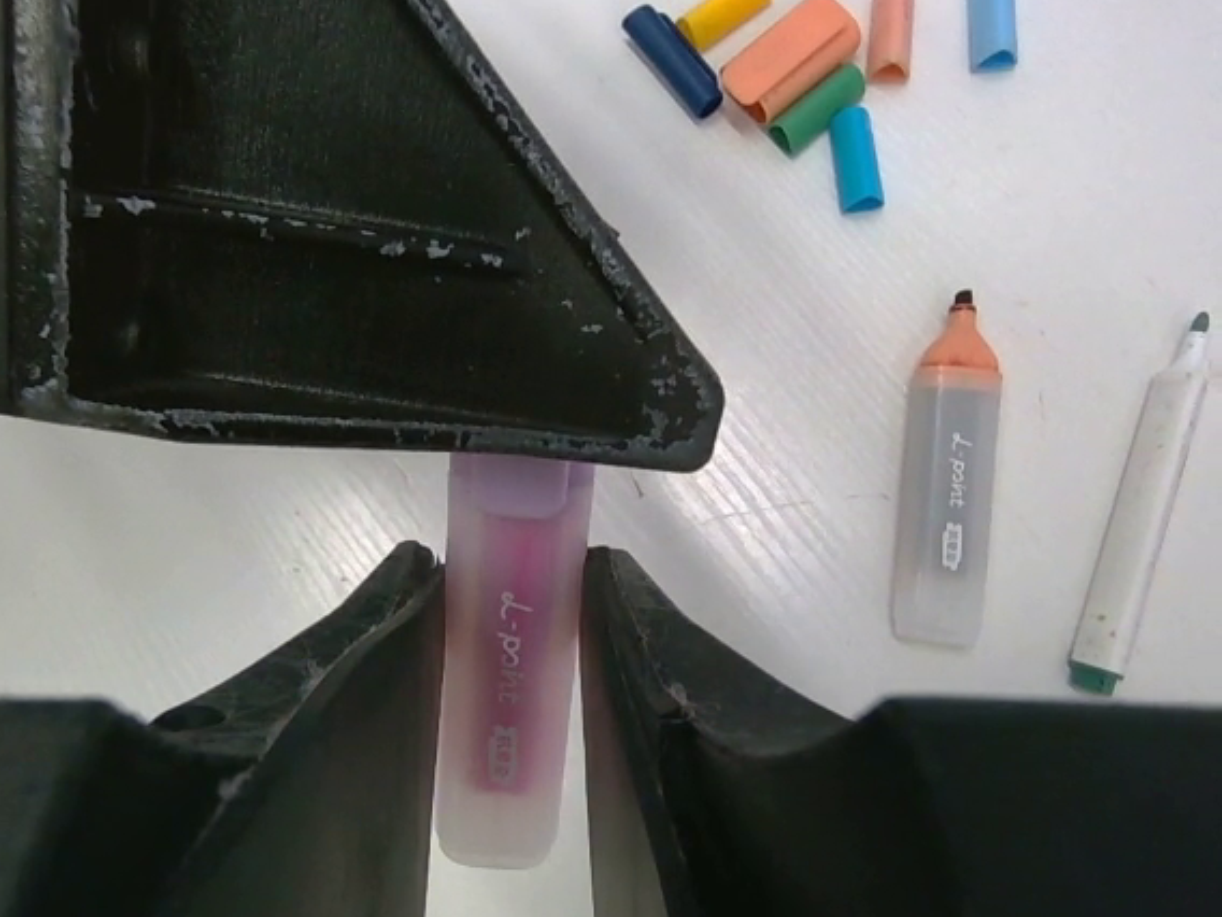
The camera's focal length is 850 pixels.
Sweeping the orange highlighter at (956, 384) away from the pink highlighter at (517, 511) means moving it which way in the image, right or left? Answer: Right
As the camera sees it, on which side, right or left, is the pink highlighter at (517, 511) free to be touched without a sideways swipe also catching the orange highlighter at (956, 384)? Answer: Left
